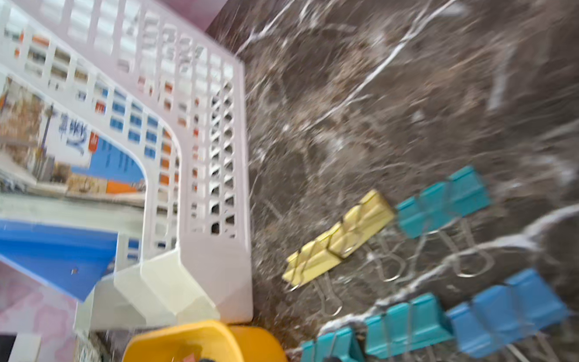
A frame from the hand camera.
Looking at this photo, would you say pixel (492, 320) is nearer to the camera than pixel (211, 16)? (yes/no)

Yes

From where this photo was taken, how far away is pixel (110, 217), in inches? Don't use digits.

Thirteen inches

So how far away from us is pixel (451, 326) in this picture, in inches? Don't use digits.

Seven inches

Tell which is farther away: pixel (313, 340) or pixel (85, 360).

Pixel (85, 360)

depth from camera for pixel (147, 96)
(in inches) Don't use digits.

Eleven inches

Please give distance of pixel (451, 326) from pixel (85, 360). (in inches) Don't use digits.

Twenty-nine inches

